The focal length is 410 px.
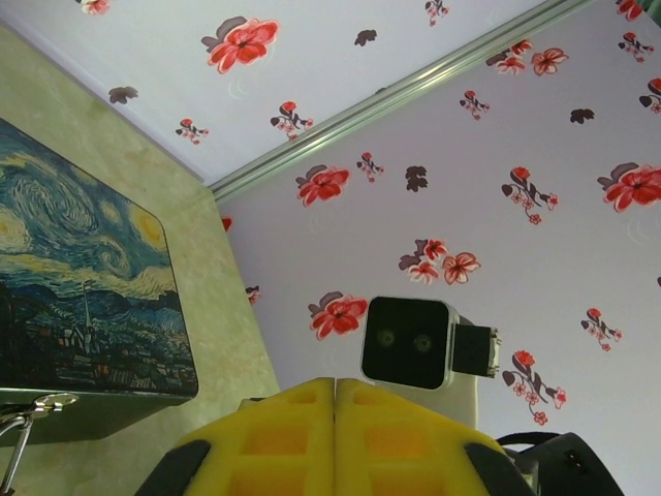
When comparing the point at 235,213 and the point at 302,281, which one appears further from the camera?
the point at 235,213

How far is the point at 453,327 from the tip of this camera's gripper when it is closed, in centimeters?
10.5

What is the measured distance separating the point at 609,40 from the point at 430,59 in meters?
0.35

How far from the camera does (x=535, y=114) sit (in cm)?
79.1

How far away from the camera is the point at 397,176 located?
82.8 cm

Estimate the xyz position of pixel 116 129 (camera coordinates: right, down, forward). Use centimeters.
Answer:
(-31.1, -17.1, 58.4)

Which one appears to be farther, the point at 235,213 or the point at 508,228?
the point at 235,213

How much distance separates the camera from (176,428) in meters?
0.40

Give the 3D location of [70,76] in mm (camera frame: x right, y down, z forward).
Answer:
(-351, -231, 543)

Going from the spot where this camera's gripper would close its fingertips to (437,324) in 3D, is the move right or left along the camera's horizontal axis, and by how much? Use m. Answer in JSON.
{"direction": "right", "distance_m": 0.048}

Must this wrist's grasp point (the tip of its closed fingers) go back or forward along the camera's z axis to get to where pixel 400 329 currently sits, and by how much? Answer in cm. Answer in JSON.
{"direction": "forward", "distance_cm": 9.7}

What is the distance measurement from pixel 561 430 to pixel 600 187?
42.6 centimetres

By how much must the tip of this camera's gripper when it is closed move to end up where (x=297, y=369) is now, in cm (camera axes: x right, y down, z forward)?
(-6.3, 20.0, 67.3)

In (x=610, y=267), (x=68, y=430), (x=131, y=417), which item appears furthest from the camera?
(x=610, y=267)

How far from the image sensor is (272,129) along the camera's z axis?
0.82 meters

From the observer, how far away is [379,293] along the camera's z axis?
0.77 meters

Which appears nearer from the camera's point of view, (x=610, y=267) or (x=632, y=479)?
(x=632, y=479)

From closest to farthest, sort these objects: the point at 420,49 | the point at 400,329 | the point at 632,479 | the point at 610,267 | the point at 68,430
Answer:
the point at 400,329 < the point at 68,430 < the point at 632,479 < the point at 610,267 < the point at 420,49

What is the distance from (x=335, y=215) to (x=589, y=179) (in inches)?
18.82

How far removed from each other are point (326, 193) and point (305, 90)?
0.685ft

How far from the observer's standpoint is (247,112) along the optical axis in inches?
29.49

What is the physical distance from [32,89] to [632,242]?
0.90m

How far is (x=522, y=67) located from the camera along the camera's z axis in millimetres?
820

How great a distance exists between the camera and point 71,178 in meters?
0.29

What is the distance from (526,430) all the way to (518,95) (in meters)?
0.62

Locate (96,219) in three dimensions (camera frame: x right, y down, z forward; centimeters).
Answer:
(-17.3, -2.1, 29.8)

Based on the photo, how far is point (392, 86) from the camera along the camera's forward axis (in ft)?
2.79
